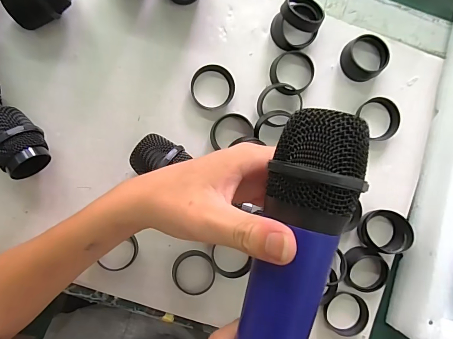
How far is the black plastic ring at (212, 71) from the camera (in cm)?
33.8
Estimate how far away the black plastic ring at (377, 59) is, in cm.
34.0
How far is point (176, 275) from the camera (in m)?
0.335
